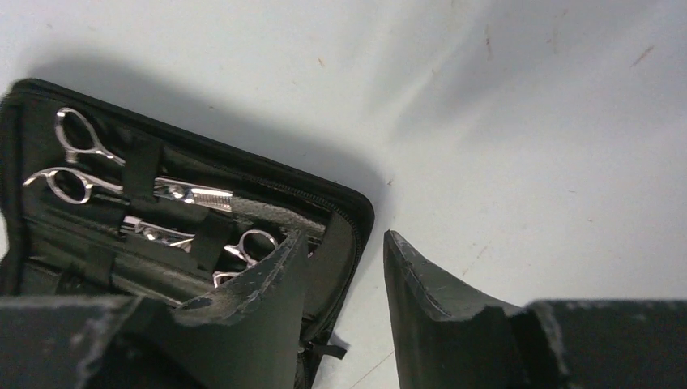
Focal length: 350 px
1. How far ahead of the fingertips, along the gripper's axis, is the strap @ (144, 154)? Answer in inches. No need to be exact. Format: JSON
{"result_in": 2}
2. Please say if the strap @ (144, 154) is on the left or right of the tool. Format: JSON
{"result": "left"}
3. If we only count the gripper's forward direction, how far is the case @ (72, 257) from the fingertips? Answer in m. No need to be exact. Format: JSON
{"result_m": 0.03}
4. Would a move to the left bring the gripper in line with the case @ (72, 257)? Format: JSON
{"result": true}
